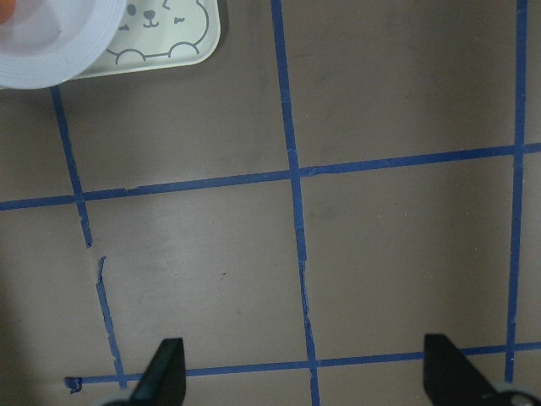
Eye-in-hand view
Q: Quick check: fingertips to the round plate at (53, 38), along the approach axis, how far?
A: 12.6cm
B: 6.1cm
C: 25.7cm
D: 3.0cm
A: C
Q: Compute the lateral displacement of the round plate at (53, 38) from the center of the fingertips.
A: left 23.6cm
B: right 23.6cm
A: A
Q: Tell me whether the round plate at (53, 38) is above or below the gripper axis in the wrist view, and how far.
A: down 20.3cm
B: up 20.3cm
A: B
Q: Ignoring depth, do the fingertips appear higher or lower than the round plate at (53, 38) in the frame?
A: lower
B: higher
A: A
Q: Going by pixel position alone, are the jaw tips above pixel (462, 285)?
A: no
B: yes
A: A
